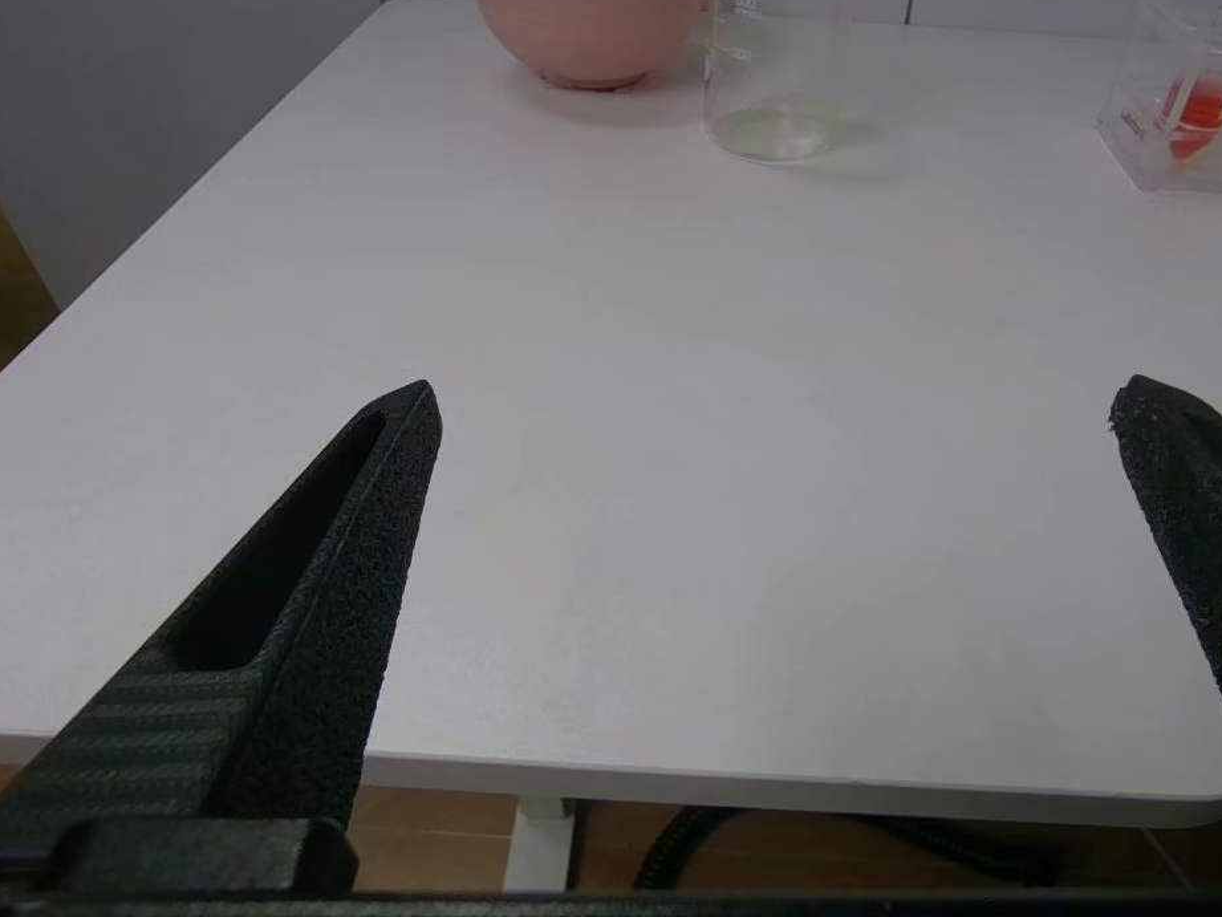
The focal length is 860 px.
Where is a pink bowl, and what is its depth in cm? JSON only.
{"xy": [592, 19], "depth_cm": 47.1}
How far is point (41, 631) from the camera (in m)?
0.237
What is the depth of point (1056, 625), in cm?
25.4
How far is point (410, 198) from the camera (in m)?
0.419
